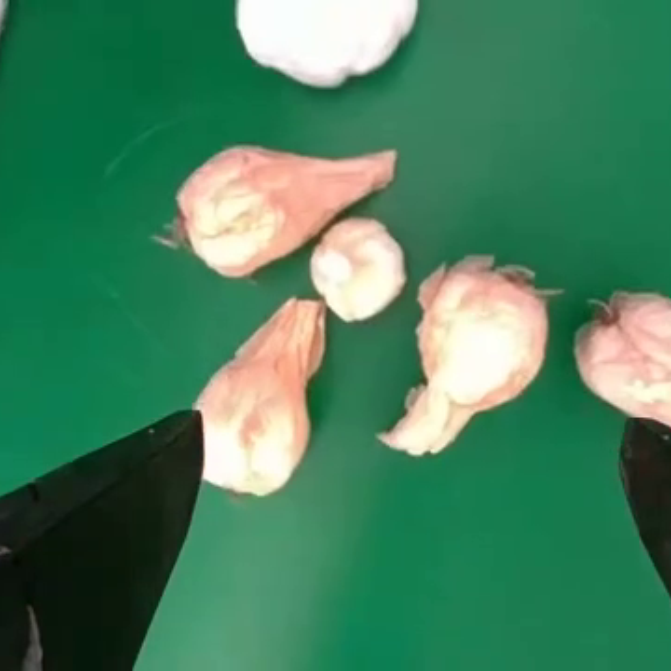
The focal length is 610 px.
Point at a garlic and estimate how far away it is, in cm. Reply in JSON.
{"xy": [472, 345], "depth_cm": 17.6}
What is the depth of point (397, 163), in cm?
20.7
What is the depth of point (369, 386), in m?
0.215
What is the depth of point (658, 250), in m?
0.201
